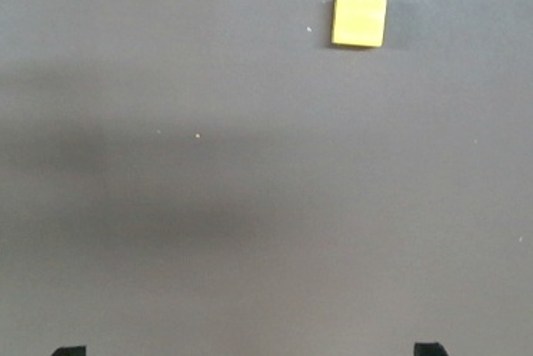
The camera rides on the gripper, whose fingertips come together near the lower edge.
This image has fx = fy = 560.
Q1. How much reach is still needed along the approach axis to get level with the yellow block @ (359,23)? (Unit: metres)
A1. 0.41m more.

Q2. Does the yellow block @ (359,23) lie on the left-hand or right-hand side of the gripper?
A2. Right, that's it.

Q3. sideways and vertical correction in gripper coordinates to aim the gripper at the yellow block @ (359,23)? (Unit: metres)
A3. It's 0.09m right and 0.14m up.

